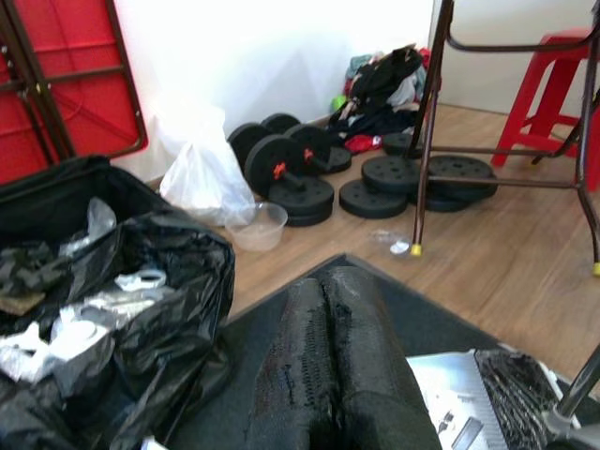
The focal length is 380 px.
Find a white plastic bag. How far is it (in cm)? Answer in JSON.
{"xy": [204, 183], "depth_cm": 109.0}
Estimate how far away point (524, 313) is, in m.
0.809
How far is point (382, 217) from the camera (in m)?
1.115
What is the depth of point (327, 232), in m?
1.070
